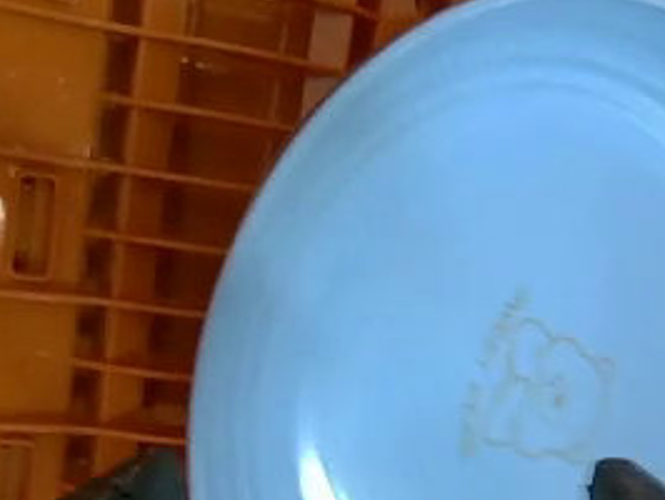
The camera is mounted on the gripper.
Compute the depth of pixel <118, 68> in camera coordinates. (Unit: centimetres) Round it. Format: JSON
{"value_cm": 24}
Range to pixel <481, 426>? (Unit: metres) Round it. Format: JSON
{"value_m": 0.23}
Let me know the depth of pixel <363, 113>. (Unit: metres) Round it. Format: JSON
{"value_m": 0.21}
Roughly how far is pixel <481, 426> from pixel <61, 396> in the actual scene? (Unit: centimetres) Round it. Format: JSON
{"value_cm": 10}
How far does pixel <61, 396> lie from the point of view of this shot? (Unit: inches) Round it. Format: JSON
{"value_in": 9}
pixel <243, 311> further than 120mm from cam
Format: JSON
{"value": true}
